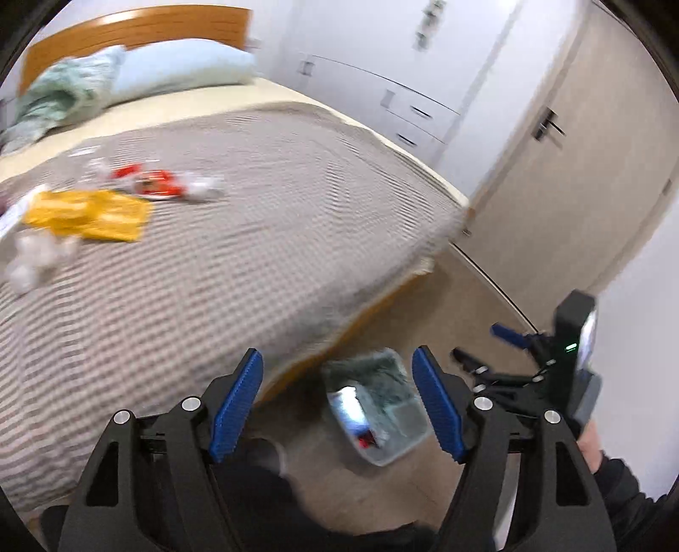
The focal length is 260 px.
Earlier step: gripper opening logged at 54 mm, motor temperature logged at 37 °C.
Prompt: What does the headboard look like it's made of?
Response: It looks like it's made of wood.

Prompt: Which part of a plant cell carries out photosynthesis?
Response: The chloroplast

Prompt: Please estimate how far pixel 460,220 lies from the bed @ 263,238. Use a full sentence.
Response: The vector from pixel 460,220 to the bed @ 263,238 has a length of 624 mm.

Prompt: Hey, which is nearer the camera, the bed @ 263,238 or pixel 415,173? Use a full sentence.
Response: The nearer to the camera, of the bed @ 263,238 and pixel 415,173, is the bed @ 263,238.

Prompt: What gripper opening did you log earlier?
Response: The gripper opening I logged was 54 mm.

Prompt: From this vantage point, how far off is pixel 360,480? Tell me briefly.
Response: The range from the camera to pixel 360,480 is 580 mm.

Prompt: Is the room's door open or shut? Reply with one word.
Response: Shut

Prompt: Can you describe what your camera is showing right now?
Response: I see a bedroom with a few small items on a checked bedspread, a clear plastic bin on the floor, white cabinets, and another gripper device held at the right.

